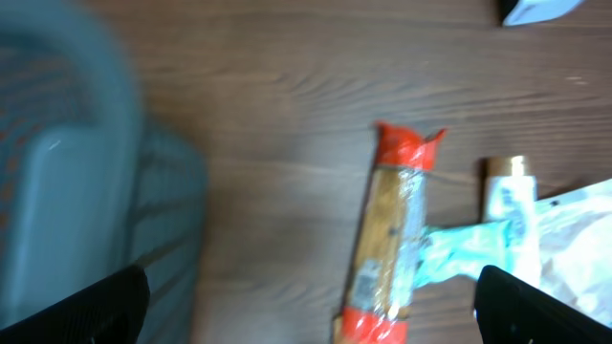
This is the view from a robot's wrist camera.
The picture puts the teal packet at x=460, y=248 at a depth of 386 millimetres.
